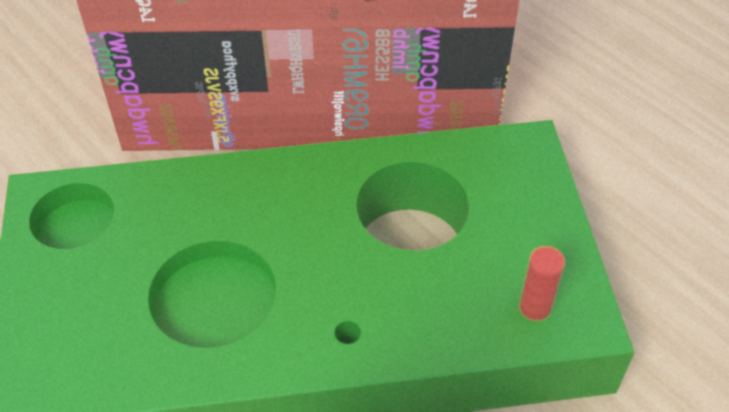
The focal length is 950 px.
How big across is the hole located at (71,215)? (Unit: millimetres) 25 mm
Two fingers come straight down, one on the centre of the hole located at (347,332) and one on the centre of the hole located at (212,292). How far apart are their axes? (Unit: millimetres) 41 mm
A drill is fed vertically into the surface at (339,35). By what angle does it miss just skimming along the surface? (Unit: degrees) 0°
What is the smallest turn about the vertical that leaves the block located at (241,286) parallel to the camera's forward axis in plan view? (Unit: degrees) 82°
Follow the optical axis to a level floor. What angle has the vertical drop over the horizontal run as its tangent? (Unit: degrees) 52°
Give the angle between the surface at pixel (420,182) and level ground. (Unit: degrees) 90°
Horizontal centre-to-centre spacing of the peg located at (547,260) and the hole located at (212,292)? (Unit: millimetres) 91 mm
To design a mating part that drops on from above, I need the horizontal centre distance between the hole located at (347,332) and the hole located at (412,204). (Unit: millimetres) 49 mm
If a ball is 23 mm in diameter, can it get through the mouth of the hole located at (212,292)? yes
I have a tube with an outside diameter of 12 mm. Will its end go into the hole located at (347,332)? no
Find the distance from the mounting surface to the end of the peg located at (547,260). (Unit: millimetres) 23 mm
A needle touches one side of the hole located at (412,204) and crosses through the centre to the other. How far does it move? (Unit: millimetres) 34 mm
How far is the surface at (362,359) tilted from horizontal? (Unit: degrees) 0°
